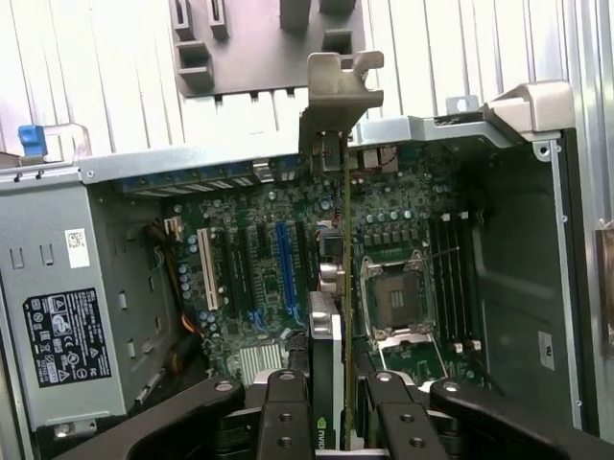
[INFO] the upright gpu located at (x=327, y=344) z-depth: 0.13 m.
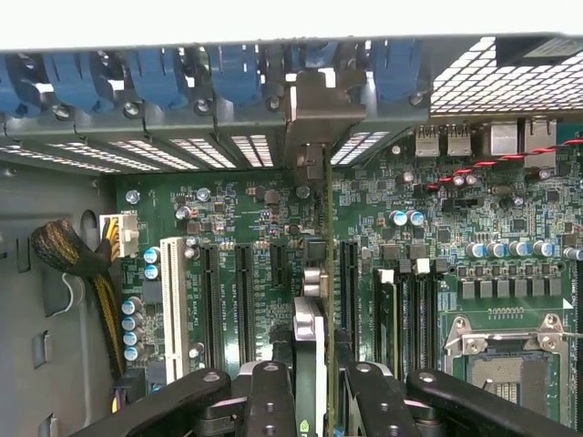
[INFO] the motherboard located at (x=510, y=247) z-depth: 0.21 m.
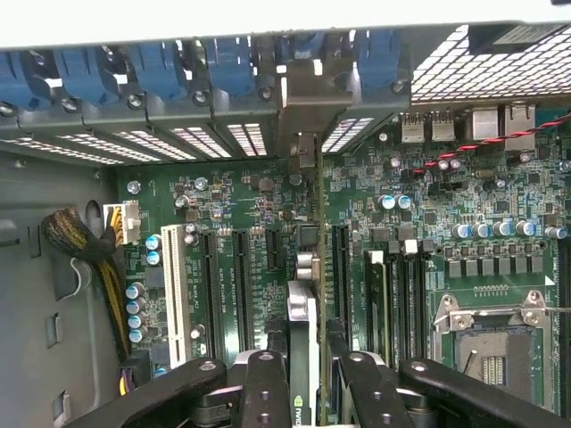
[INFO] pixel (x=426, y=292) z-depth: 0.22 m.
